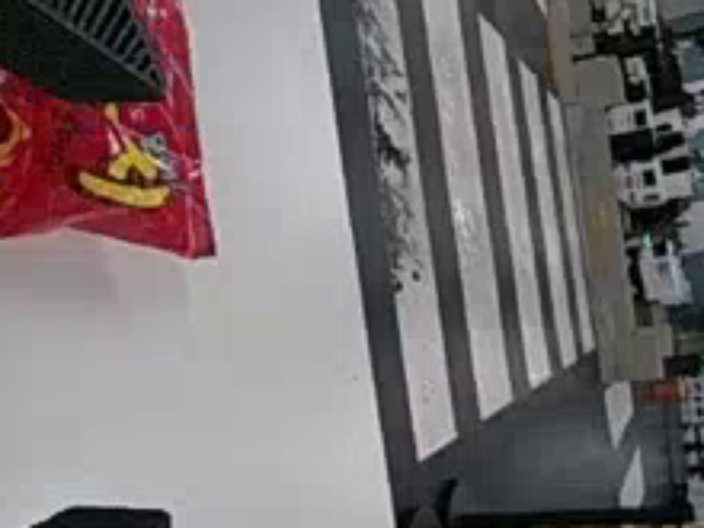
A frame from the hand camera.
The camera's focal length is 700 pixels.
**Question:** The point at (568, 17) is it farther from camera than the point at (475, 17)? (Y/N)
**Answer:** Y

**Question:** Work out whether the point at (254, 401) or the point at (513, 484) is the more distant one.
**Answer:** point at (513, 484)

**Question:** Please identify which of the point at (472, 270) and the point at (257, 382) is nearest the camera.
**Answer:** point at (257, 382)

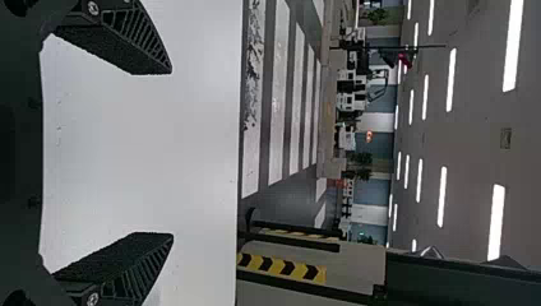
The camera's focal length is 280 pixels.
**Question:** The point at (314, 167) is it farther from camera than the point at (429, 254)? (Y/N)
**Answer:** Y

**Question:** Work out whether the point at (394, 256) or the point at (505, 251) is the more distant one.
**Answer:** point at (505, 251)

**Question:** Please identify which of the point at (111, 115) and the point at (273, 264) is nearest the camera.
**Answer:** point at (111, 115)

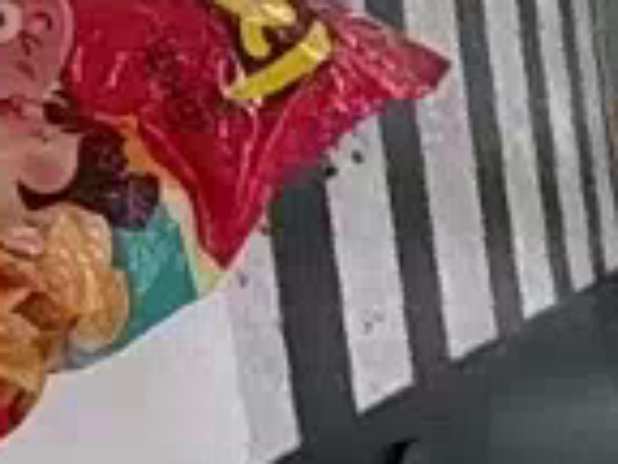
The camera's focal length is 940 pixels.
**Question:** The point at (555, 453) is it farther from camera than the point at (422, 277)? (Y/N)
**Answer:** Y

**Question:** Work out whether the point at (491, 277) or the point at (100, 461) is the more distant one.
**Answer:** point at (491, 277)

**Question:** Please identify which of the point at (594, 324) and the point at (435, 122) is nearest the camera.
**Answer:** point at (435, 122)

